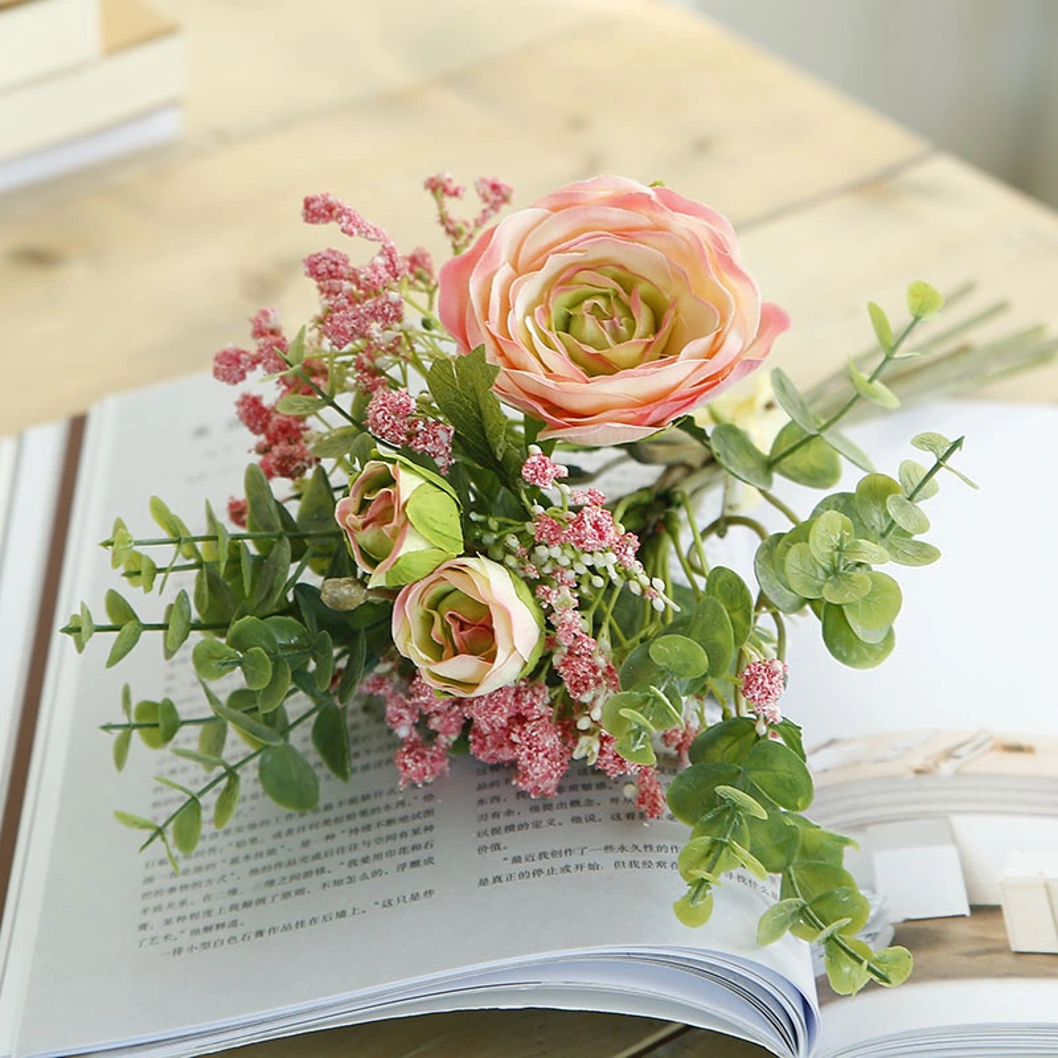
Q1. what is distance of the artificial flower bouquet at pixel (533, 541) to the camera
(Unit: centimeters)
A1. 50.6cm.

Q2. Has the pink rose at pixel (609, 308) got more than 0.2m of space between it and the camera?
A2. Yes.

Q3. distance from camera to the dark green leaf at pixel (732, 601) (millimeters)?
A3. 507mm.

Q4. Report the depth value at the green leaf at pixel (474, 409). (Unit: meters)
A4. 0.496m.

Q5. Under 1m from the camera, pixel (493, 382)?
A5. Yes.

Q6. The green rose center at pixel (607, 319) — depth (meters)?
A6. 0.500m.

